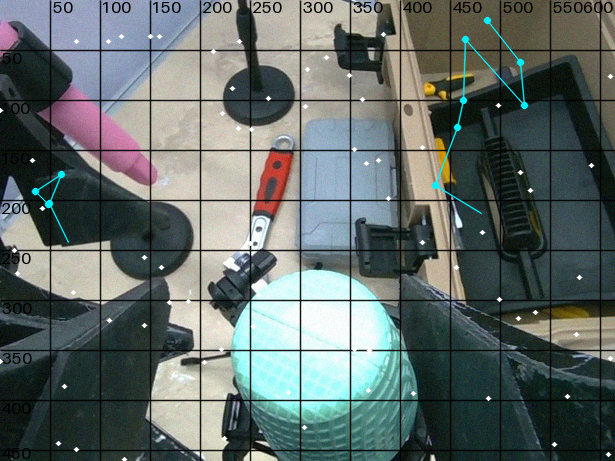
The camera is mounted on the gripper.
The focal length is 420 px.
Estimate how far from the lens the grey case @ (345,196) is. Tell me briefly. The grey case @ (345,196) sits about 512 mm away.
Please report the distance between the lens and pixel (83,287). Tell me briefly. Somewhere near 523 mm.
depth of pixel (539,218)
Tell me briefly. Looks like 477 mm.
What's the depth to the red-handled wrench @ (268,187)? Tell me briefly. Around 558 mm.
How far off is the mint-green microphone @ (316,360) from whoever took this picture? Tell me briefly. Looks like 105 mm.
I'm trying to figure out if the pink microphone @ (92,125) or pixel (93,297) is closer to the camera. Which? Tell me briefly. Closer: the pink microphone @ (92,125)
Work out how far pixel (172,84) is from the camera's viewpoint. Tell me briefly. It's 667 mm away.
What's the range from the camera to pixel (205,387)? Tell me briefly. Roughly 468 mm from the viewpoint.
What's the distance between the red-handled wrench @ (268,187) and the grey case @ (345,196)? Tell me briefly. Close to 110 mm.
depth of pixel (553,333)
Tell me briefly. That's 317 mm.
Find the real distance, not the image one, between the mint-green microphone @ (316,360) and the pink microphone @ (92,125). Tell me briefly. That's roughly 281 mm.
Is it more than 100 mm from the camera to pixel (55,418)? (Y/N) N
